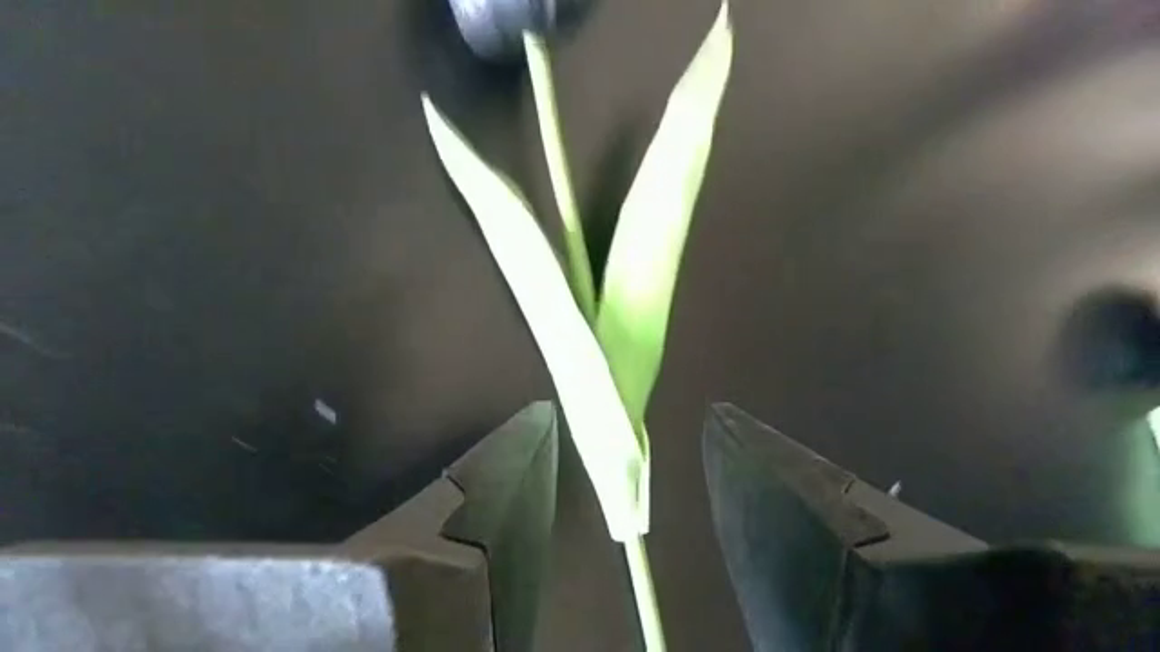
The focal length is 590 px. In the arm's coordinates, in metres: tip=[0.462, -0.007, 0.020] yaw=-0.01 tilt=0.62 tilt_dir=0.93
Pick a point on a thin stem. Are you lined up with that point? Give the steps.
Thin stem: at (533, 44)
Spot straight below the gripper: (614, 432)
Offset right in the image ≈ -0.020 m
Offset up in the image ≈ 0.076 m
Image right, in the arm's axes = (cos(yaw), sin(yaw)) = (cos(-0.01), sin(-0.01)) = (1.000, -0.010)
Image up, in the arm's axes = (-sin(yaw), cos(yaw)) = (0.010, 1.000)
Move = offset right × image right + offset up × image up = -0.020 × (1.000, -0.010) + 0.076 × (0.010, 1.000) = (-0.019, 0.076) m
New position = tip + move = (0.462, -0.007) + (-0.019, 0.076) = (0.443, 0.069) m
Length of the move = √((-0.019)² + 0.076²) = 0.078 m
Lined up (within 0.02 m)? 0.078 ≥ 0.02, so no
